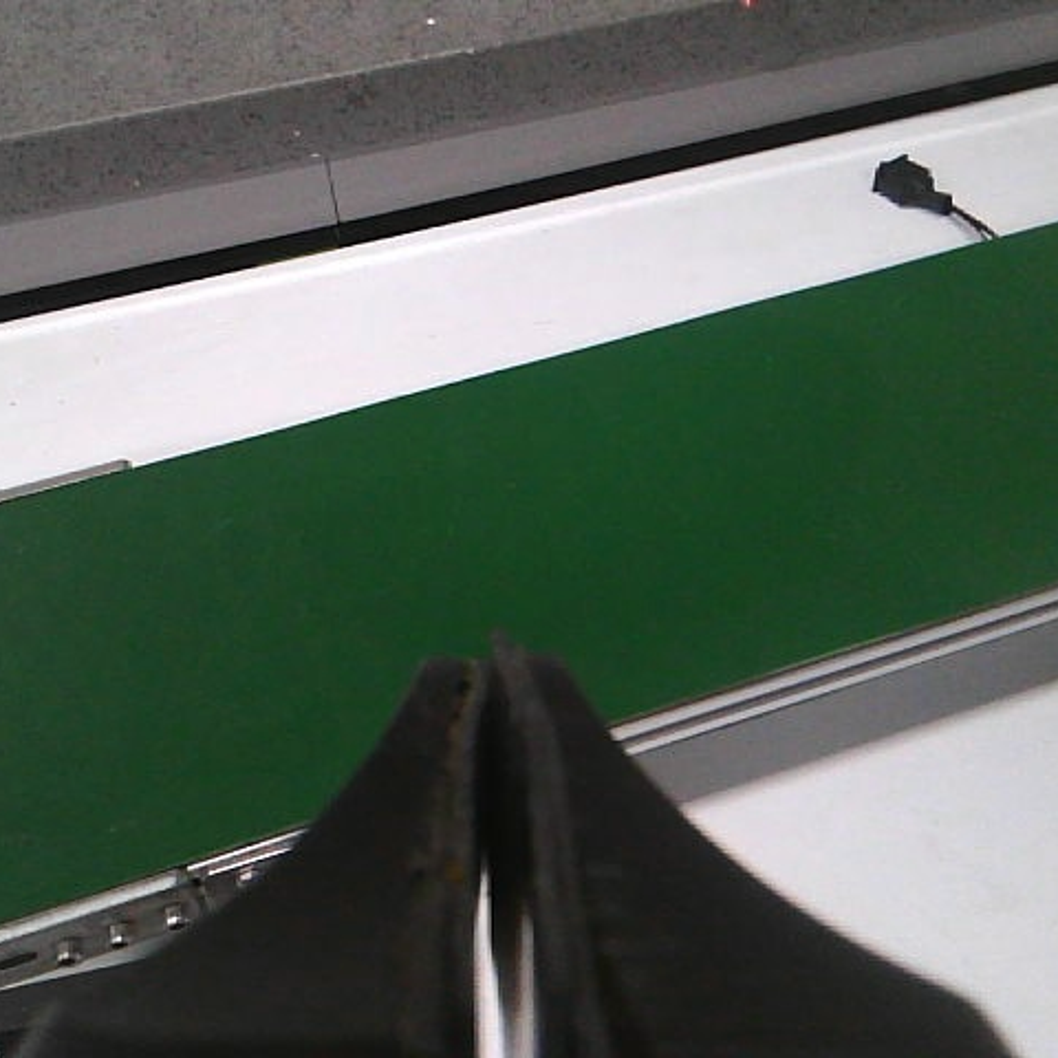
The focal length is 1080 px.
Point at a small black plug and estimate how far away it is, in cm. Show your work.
Pixel: (904, 181)
Edges: (878, 166), (952, 209)
Apparent size = √((952 - 878)² + (209 - 166)²) = 86 px
Actual size ≈ 4.3 cm
Distance from the camera = focal length × actual size / apparent size = 1080 × 4.3 / 86 = 54.0 cm
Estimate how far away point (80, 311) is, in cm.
54.3
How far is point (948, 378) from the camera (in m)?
0.387
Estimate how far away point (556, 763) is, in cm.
9.3
